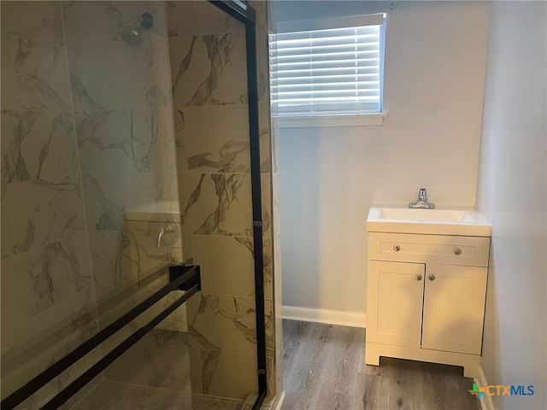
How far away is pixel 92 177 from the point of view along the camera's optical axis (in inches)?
72.6

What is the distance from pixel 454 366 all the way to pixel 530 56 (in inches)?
63.4

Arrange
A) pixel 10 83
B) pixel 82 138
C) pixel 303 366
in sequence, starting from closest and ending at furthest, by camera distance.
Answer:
1. pixel 10 83
2. pixel 82 138
3. pixel 303 366

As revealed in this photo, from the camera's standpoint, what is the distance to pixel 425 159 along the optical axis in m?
2.46

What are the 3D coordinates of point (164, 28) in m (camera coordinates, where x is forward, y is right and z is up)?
(1.80, -0.47, 0.75)

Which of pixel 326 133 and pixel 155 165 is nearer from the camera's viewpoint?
pixel 155 165

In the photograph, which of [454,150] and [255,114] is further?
[454,150]

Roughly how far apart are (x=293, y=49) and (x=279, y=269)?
140 centimetres

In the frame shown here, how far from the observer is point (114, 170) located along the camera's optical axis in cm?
186

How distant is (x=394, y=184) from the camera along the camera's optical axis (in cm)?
254

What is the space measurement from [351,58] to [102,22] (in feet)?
4.59

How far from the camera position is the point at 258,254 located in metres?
1.87

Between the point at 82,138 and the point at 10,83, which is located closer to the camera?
the point at 10,83

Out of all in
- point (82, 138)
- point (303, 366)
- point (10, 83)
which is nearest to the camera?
point (10, 83)

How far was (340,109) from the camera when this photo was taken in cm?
258

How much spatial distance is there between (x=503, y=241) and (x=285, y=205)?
52.8 inches

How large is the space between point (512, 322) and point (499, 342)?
215mm

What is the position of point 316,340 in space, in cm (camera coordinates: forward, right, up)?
(260, 27, -84)

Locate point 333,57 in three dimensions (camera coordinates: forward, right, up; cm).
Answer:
(252, 36, 88)

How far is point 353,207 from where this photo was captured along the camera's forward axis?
2639 millimetres

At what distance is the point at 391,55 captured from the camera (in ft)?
7.89

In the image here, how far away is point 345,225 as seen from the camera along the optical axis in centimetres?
268

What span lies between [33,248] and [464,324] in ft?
6.58
